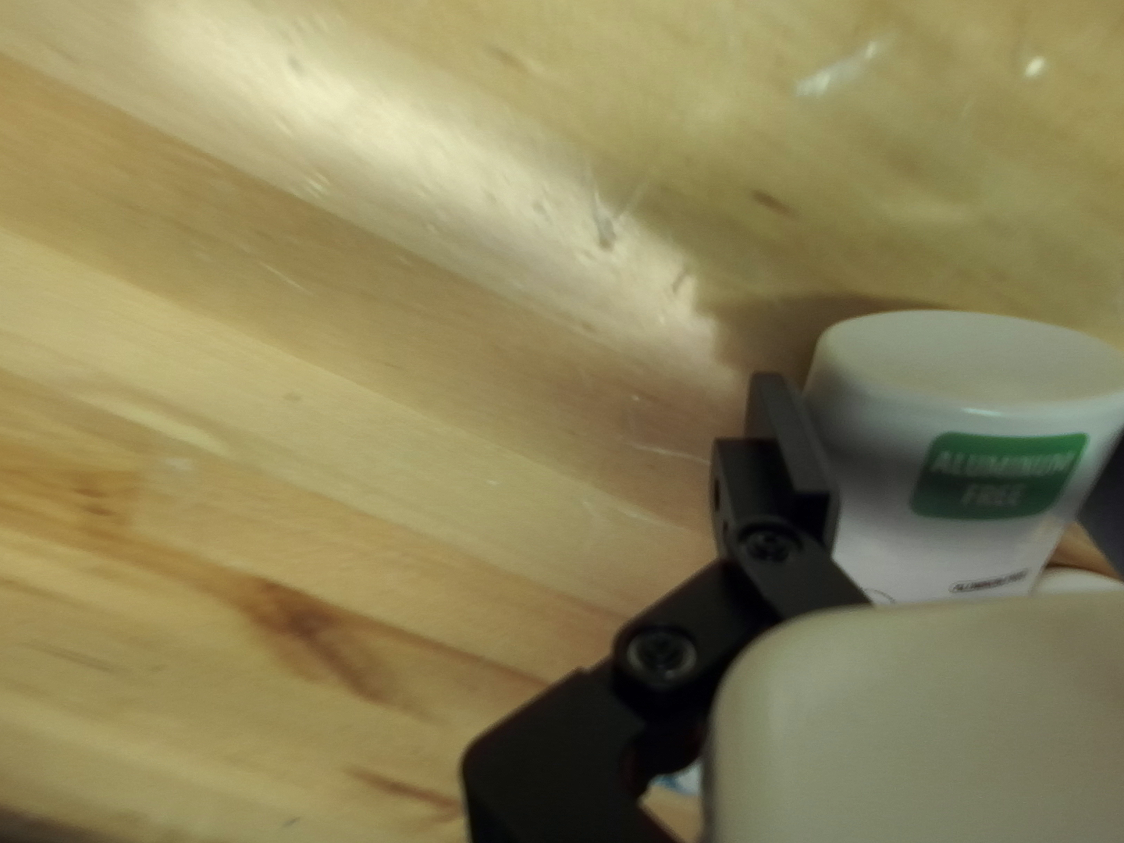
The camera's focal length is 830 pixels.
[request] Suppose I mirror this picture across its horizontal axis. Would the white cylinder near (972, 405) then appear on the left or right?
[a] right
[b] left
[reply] a
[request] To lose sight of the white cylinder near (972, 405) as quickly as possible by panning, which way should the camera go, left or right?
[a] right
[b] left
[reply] b
